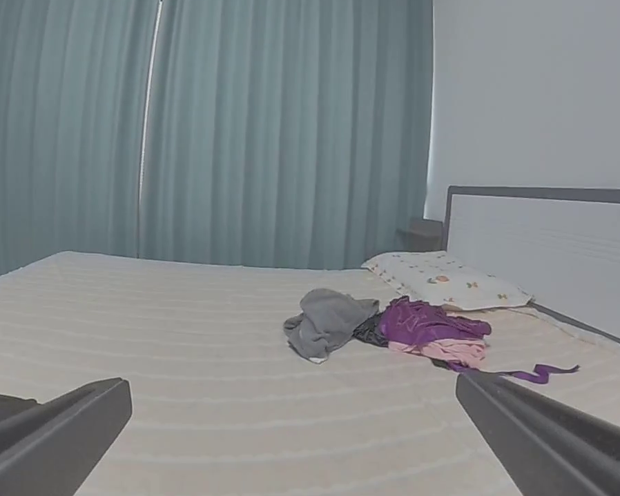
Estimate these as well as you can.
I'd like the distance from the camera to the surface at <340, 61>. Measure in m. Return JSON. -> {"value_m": 1.883}
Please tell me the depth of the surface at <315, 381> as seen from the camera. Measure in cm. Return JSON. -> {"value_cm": 71.8}
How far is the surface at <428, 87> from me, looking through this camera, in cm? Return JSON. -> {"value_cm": 200.0}
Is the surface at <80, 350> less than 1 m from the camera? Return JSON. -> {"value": true}
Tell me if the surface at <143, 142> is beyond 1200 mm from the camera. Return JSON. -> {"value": true}
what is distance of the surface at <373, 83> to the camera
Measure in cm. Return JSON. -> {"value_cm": 194.1}
